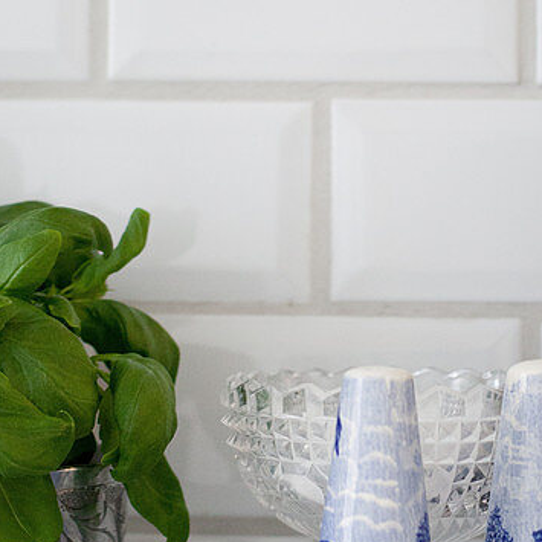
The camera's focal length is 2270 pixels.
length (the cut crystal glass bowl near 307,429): 4 inches
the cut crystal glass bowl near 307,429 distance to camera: 35 inches
